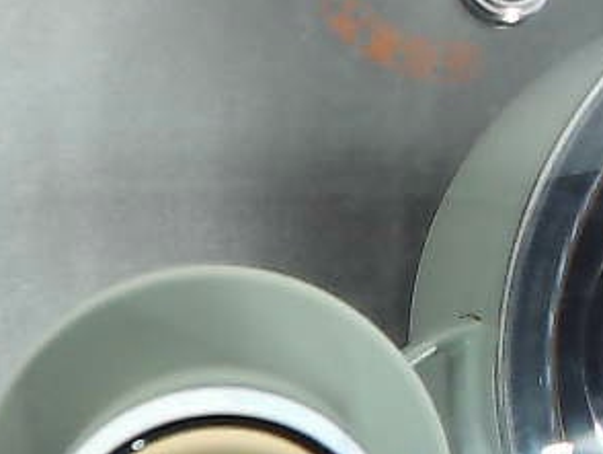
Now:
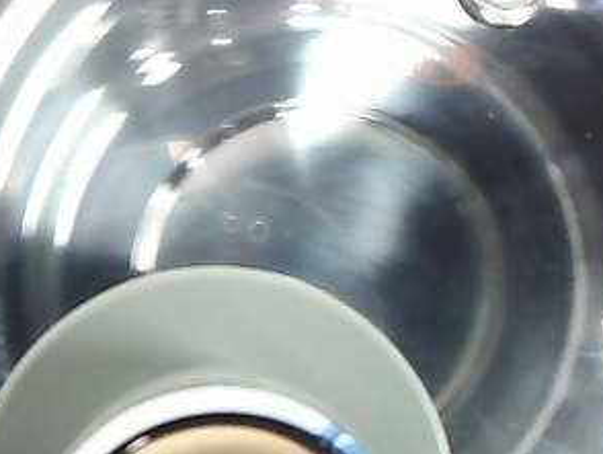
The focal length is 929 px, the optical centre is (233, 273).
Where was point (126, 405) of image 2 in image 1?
moved
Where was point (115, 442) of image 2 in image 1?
moved
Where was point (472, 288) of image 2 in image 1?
out of view
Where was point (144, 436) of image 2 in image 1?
moved
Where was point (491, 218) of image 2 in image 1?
out of view
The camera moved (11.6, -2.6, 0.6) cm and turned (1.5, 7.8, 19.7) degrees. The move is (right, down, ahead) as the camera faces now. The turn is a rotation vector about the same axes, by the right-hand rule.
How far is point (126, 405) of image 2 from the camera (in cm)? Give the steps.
Match in image 1: it moved, so can't triangulate
Depth by eye ≈ 10.8 cm
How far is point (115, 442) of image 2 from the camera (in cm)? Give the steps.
Match in image 1: it moved, so can't triangulate
Depth by eye ≈ 10.2 cm
